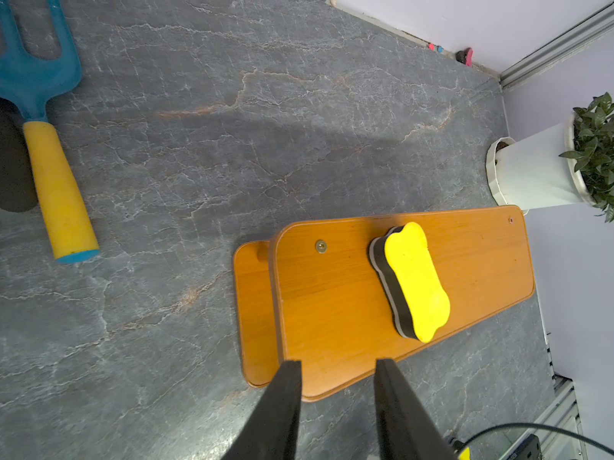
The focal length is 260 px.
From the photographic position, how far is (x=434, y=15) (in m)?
0.440

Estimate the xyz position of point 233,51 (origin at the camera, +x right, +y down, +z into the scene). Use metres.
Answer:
(-0.082, -0.191, 0.304)

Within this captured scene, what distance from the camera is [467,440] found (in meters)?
0.383

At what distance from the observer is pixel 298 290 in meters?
0.149

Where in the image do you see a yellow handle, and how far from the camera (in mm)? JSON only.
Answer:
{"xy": [60, 191], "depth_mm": 212}

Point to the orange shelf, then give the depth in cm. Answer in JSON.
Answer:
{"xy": [333, 302], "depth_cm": 15.7}

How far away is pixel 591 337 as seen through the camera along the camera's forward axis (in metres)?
0.511

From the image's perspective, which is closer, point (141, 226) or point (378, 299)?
point (378, 299)

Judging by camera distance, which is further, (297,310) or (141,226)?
(141,226)

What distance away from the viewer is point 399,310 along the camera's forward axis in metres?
0.167

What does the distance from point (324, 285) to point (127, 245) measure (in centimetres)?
18.7

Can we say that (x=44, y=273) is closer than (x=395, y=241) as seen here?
No

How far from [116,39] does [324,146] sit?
0.733 ft

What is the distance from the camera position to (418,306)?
0.527 feet

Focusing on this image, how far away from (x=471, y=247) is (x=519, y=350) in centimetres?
42.6

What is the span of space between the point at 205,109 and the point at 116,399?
25.7cm

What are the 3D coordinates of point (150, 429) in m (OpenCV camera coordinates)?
(-0.129, 0.156, 0.232)

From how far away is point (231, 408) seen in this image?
25.8 cm

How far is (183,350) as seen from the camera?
0.248m
